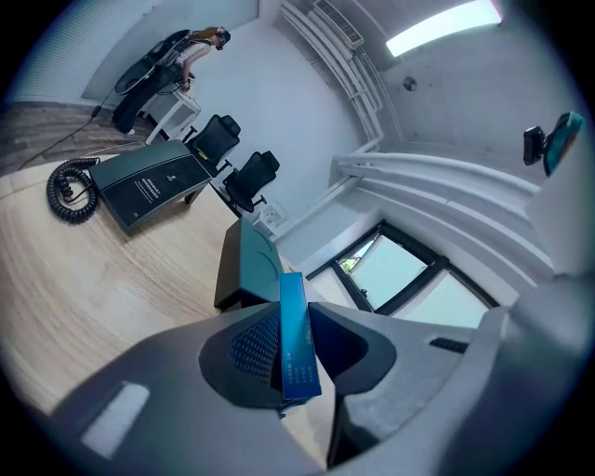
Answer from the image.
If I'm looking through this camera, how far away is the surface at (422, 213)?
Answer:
1.15 m from the camera.
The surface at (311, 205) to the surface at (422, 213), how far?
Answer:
roughly 1.48 m
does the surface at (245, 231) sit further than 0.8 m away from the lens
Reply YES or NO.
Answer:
NO
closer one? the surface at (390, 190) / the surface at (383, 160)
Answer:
The surface at (383, 160), by the look of it.
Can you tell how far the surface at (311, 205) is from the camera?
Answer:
It's roughly 2.17 m from the lens.
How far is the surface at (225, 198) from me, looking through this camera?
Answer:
I'd say 2.12 m.
